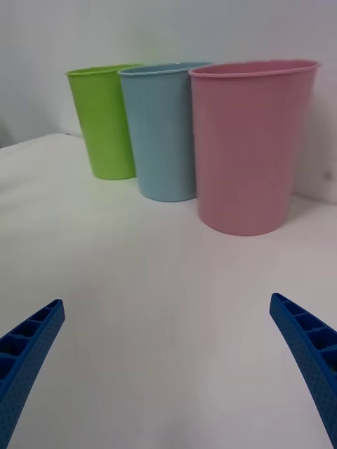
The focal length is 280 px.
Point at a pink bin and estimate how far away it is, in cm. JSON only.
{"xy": [247, 133], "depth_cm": 33.8}
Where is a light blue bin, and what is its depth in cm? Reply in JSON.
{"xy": [158, 108], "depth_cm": 43.1}
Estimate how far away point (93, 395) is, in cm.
24.5
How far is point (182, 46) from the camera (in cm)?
52.7
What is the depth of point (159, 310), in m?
0.318
